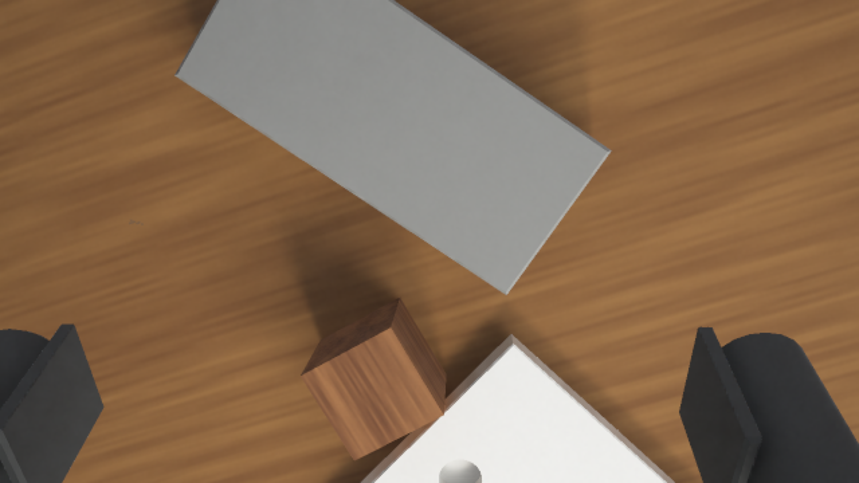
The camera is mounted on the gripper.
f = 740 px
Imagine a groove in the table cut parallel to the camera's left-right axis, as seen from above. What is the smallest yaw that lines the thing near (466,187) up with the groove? 34°
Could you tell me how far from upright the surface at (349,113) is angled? 90°
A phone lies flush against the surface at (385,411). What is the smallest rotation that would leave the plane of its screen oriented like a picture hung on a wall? 90°
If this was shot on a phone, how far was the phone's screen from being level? 12°
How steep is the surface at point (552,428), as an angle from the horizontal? 0°
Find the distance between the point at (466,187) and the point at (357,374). 6 cm
